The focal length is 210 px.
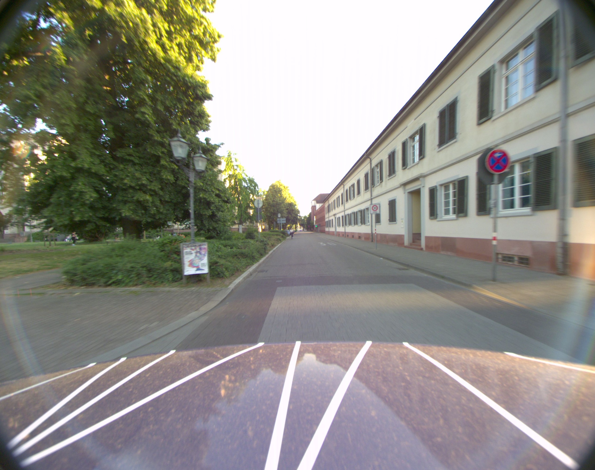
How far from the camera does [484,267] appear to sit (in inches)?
283

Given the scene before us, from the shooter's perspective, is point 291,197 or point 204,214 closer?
point 204,214

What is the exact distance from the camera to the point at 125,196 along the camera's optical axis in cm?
1053

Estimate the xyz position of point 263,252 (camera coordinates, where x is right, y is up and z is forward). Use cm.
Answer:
(-209, -90, 1235)

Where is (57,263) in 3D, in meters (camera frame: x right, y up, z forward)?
(-11.40, -1.22, 9.88)

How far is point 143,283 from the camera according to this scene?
6.06 m

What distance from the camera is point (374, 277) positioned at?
7.26 m

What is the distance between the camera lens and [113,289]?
578 cm

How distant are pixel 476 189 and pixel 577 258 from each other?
3.67 meters

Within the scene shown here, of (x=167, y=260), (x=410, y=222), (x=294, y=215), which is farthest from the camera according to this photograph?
(x=294, y=215)

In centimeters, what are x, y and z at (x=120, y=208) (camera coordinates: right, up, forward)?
(-882, 142, 1036)

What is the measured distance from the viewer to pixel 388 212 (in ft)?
51.7

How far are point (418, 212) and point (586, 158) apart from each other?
825 cm

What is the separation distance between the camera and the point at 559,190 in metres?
5.36

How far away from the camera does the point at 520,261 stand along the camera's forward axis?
6578mm

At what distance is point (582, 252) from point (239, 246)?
12355 mm

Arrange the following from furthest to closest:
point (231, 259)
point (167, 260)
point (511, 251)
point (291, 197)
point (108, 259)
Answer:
point (291, 197)
point (231, 259)
point (167, 260)
point (511, 251)
point (108, 259)

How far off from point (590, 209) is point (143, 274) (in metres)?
11.4

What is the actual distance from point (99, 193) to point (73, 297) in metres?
7.16

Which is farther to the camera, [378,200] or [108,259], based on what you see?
[378,200]

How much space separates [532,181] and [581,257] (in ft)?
7.53

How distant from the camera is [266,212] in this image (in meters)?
53.1

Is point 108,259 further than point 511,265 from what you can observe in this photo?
No
